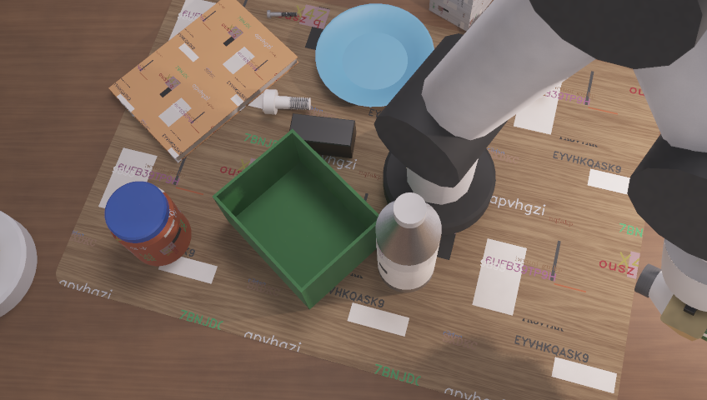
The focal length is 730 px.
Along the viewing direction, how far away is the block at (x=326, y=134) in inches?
around 34.0 inches
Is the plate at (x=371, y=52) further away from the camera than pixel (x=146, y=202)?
yes
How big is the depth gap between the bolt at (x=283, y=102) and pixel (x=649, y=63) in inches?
around 20.6 inches
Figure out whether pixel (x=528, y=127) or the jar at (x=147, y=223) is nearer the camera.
the jar at (x=147, y=223)
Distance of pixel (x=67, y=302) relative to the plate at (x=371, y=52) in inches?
around 18.8 inches
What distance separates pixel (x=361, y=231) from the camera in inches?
around 33.7 inches
